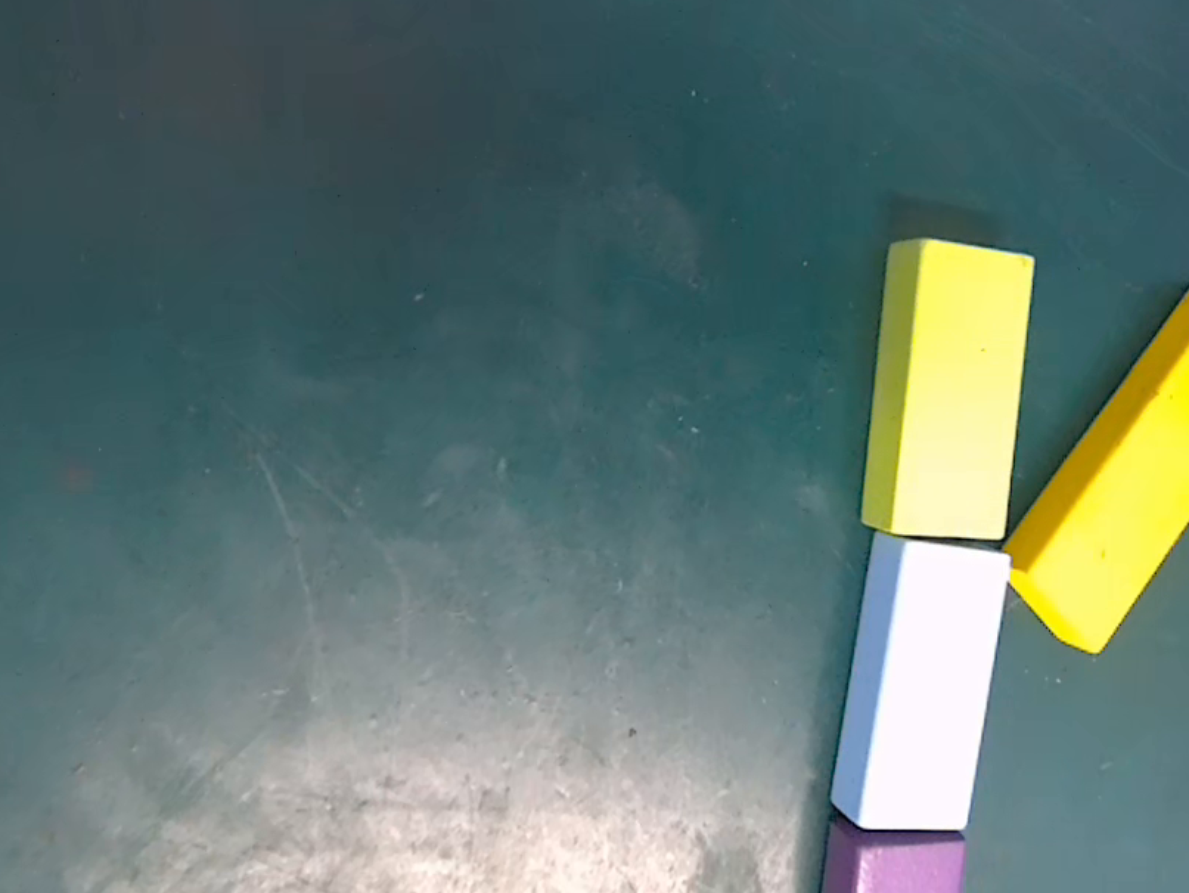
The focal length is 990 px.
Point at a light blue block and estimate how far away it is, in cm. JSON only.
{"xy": [931, 608], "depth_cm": 21.5}
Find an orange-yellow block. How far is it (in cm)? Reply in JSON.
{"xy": [1138, 474], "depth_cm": 23.2}
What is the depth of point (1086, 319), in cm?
24.1
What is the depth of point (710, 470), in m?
0.209
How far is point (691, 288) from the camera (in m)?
0.204
